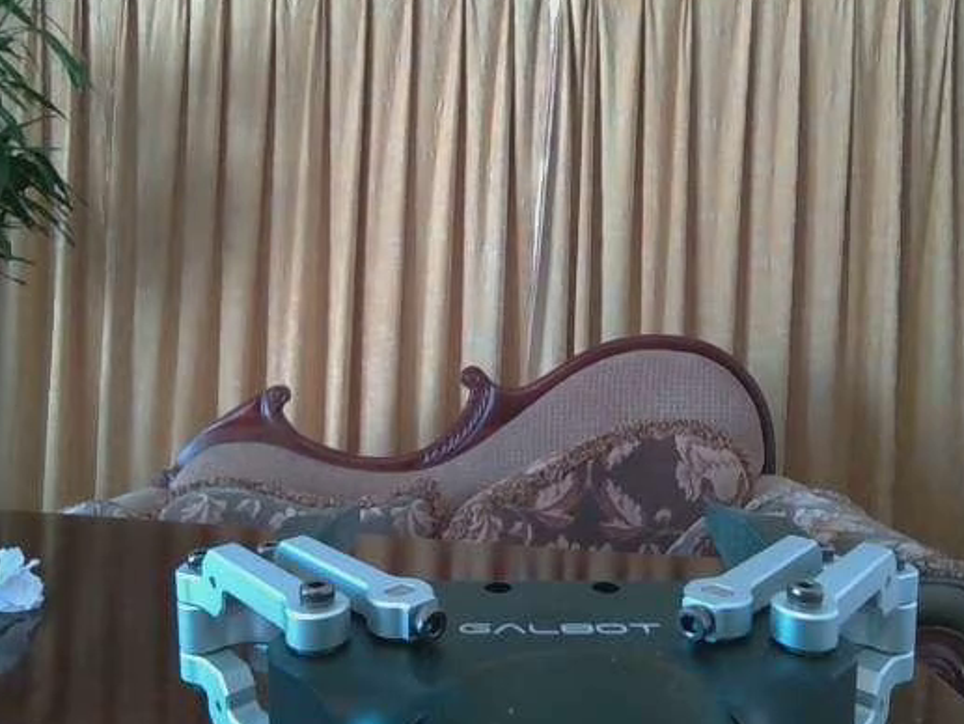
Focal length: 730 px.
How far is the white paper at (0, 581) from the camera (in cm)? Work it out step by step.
Actual size ≈ 4.9 cm
Edges: (0, 549), (0, 612)
Apparent size = 612 - 549 = 63 px
Depth = focal length · actual size / apparent size = 730 · 4.9 / 63 = 56.8 cm
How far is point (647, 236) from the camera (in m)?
2.57
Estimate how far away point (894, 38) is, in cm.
248.4
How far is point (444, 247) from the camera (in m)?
2.57
